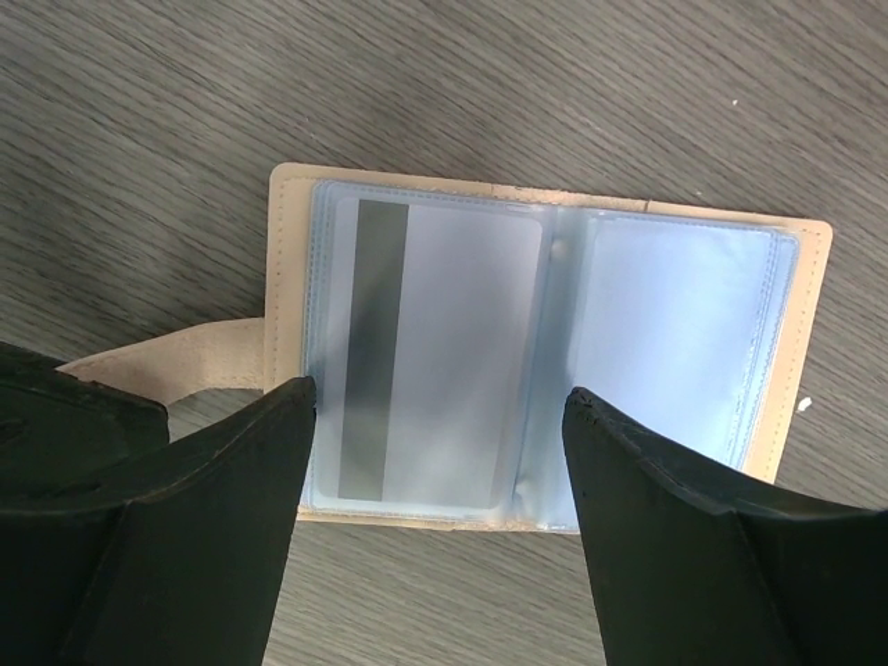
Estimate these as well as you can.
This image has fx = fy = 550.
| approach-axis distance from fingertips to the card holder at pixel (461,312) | 1.8 cm |
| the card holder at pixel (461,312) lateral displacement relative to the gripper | 0.7 cm to the right |
